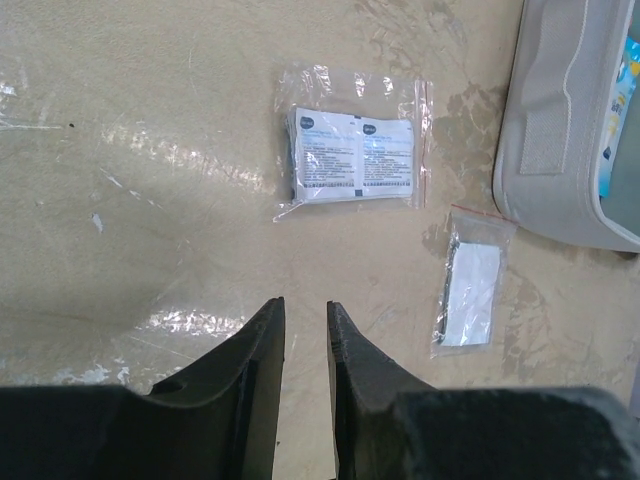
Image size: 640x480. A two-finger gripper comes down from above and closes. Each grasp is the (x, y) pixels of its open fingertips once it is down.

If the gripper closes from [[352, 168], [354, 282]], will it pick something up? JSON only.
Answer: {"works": false, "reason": "finger_hits_object"}

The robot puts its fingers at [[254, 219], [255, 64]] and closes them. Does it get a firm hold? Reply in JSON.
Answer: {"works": false, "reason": "misses"}

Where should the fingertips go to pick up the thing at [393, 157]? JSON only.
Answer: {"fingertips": [[354, 97], [356, 216]]}

